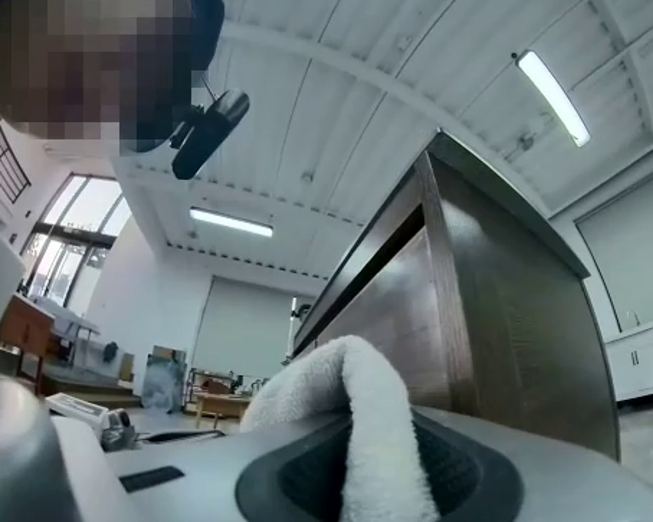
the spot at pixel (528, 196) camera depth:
7 feet
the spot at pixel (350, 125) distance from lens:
7 feet
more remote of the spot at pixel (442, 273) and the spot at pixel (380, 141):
the spot at pixel (380, 141)
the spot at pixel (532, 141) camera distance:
5 feet
